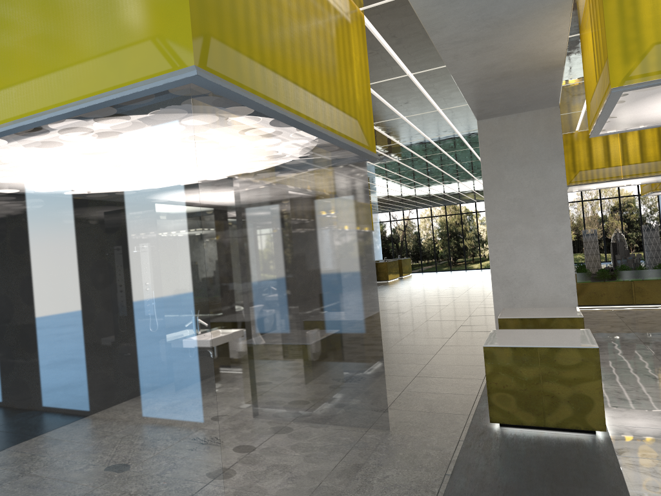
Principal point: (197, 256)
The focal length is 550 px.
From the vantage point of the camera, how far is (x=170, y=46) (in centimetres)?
386

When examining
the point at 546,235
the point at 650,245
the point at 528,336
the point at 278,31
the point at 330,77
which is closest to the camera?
the point at 278,31

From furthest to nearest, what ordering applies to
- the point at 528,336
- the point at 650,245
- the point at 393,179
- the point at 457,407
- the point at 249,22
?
the point at 393,179, the point at 650,245, the point at 457,407, the point at 528,336, the point at 249,22

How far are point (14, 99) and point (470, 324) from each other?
53.3 feet

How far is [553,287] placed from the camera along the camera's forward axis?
12158 millimetres

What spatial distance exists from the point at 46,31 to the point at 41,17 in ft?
0.43

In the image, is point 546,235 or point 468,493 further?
point 546,235

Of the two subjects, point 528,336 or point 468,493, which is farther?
point 528,336

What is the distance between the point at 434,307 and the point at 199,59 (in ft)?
70.0

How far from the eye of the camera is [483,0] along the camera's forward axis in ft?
21.0

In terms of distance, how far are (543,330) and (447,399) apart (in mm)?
1842

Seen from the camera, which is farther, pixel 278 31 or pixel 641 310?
pixel 641 310

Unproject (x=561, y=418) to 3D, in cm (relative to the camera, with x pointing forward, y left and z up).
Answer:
(707, -468, -208)

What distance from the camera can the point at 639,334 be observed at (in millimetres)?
13295

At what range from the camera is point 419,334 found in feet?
52.2

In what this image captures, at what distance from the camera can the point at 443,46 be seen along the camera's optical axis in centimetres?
781

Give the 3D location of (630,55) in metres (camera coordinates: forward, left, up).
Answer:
(6.10, -4.81, 2.22)

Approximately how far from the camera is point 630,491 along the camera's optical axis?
545 centimetres

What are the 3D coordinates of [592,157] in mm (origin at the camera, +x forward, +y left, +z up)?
(18084, -13019, 3231)

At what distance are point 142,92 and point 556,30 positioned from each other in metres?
6.66

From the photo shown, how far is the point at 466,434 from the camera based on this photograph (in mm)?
7394

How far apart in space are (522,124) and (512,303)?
406cm

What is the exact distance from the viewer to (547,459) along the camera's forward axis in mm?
6377
